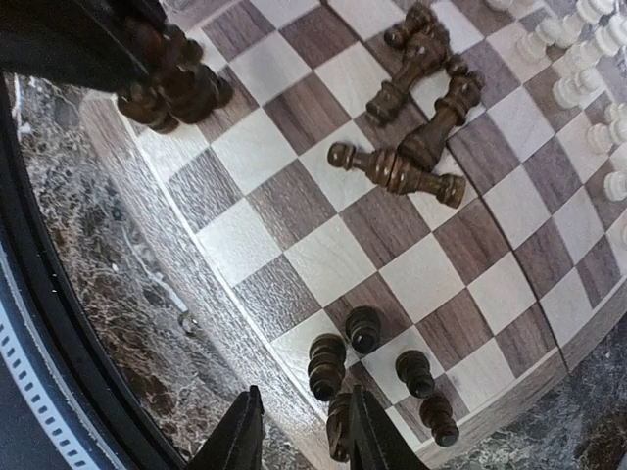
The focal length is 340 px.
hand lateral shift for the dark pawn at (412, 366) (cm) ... right 4.6
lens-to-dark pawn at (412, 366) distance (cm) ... 13.1
